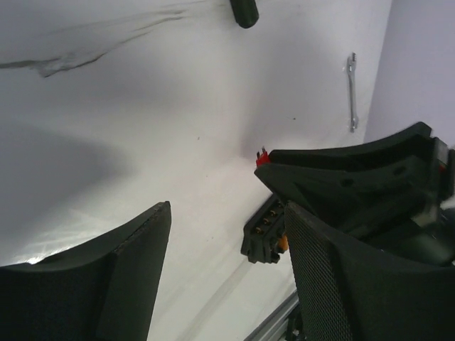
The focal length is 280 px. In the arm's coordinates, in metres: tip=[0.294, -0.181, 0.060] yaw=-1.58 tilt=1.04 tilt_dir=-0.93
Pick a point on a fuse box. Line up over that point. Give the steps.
Fuse box: pixel (266, 230)
Where the gripper would land: (150, 183)
Gap right in the picture ≈ 0.119 m
Gap up in the picture ≈ -0.084 m
Picture right, in the arm's axes = (cos(yaw), sin(yaw)) = (cos(-1.58), sin(-1.58)) = (-0.009, -1.000)
Picture up, in the arm's axes = (-sin(yaw), cos(yaw)) = (1.000, -0.009)
Move = gap right * picture right + gap up * picture up = 0.119 * (-0.009, -1.000) + (-0.084) * (1.000, -0.009) = (-0.085, -0.118) m
Target = tip + move = (0.294, -0.181) + (-0.085, -0.118) = (0.209, -0.299) m
Distance to move = sqrt((-0.085)^2 + (-0.118)^2) = 0.145 m
Lined up before moving (within 0.02 m)? 0.145 >= 0.02, so no
